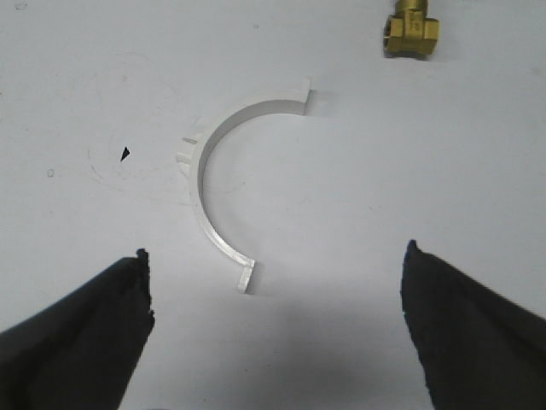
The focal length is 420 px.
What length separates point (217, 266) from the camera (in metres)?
0.275

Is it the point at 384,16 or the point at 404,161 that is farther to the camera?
the point at 384,16

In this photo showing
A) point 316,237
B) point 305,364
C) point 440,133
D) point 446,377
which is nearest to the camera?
point 446,377

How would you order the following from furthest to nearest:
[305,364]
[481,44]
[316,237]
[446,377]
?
[481,44] → [316,237] → [305,364] → [446,377]

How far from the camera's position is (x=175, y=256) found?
0.277m

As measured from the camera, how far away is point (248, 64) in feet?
1.043

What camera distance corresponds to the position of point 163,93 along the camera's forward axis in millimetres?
310

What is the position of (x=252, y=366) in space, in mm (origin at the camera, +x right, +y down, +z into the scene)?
(-13, 111, 259)

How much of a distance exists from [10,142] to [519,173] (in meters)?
0.358

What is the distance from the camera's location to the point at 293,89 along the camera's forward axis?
311 mm

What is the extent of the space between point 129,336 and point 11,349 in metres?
0.034

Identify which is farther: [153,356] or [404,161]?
[404,161]

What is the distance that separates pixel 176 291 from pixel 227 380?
0.063m

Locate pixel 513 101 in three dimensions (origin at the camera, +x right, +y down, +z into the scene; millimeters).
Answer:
(176, -62, 311)

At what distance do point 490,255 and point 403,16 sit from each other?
0.583 feet

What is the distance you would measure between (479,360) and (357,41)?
0.285 m

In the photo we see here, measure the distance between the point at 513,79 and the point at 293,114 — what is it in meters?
0.167

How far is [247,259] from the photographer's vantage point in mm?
276

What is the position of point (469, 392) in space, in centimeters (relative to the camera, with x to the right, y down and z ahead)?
(3.9, 4.1, 8.3)

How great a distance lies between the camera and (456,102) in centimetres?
31.0

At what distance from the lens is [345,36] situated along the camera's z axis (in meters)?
0.326

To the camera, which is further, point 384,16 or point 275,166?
point 384,16

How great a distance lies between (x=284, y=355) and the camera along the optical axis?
0.260m
